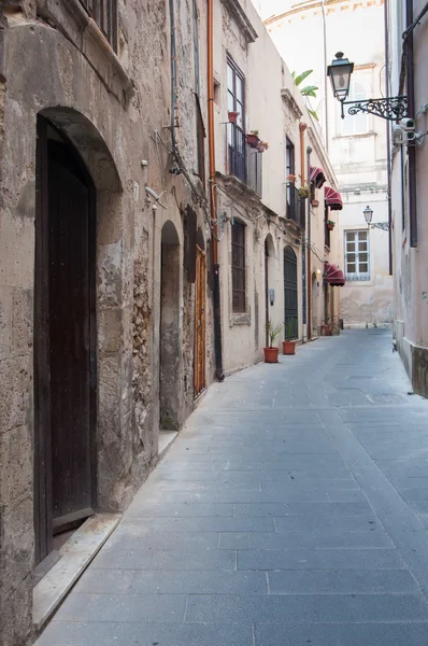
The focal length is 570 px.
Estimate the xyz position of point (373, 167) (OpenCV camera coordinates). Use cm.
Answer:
(747, -726, 2655)

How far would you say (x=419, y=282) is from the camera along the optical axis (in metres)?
7.83

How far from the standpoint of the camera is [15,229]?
2.10 m

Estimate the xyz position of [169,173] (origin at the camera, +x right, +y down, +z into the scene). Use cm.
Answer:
(-43, -143, 545)

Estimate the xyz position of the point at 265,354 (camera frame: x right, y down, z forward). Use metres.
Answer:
(1.12, 0.70, 12.45)

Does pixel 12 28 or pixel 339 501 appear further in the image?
pixel 339 501

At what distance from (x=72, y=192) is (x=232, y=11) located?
8815 mm

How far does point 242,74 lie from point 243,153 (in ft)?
5.69

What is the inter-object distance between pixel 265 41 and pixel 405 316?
7282 millimetres

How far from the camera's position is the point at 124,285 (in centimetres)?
377

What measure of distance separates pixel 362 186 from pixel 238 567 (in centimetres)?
2578

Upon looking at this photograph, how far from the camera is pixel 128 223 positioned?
3877 millimetres

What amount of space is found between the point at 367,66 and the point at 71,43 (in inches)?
1089

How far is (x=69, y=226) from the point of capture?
11.5ft

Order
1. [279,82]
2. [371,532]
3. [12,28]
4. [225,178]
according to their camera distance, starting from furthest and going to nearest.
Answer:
1. [279,82]
2. [225,178]
3. [371,532]
4. [12,28]

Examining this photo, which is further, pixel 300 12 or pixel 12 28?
pixel 300 12

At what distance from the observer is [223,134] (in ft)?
33.2

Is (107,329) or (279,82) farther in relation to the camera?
(279,82)

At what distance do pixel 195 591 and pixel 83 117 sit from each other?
241 cm

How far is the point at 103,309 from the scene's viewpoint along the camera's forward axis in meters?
3.70

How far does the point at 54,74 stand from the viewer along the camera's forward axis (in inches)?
96.8

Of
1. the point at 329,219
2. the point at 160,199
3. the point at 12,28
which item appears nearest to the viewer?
the point at 12,28

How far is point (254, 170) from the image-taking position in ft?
38.9
